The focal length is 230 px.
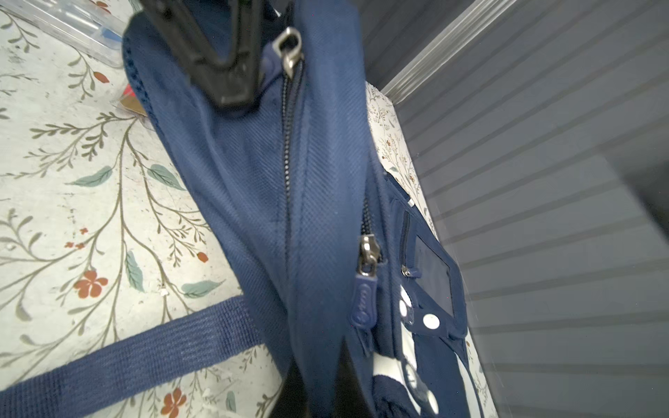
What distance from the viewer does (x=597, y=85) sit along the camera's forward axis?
1.300 feet

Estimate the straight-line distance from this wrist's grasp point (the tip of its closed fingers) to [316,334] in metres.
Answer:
0.029

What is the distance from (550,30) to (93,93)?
0.729 metres

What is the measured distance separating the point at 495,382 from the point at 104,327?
1.891 ft

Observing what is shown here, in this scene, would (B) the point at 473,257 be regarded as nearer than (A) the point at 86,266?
No

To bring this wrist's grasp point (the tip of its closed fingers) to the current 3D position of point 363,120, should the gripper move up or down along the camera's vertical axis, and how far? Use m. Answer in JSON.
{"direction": "up", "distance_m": 0.078}

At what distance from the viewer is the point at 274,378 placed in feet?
0.634

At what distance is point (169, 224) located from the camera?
0.623ft

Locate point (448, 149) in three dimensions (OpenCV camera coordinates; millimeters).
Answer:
(306, -122, 574)

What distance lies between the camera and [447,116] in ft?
1.942

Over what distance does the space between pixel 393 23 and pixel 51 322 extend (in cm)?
70.0

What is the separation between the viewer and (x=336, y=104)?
0.257 feet

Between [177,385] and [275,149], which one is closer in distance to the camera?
[275,149]

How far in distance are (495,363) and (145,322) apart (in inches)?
21.69

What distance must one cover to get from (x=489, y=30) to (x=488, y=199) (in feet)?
1.248

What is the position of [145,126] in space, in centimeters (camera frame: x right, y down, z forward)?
(-15.8, -6.3, 20.8)

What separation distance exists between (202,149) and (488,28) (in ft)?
2.387

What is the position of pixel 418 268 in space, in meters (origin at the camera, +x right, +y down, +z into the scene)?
(0.130, 0.083, 0.320)

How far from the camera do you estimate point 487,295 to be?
0.457m

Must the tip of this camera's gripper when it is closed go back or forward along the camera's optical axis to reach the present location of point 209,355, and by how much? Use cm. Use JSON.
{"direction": "forward", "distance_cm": 6.0}

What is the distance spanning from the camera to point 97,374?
129 millimetres

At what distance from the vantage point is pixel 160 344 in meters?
0.144

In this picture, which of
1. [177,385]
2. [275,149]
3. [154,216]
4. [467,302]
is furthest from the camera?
[467,302]

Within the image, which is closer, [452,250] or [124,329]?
[124,329]

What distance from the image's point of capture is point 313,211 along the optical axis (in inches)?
2.89

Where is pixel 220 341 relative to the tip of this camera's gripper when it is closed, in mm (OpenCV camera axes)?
(-68, 36, 62)

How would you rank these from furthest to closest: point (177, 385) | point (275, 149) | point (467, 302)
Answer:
point (467, 302) → point (177, 385) → point (275, 149)
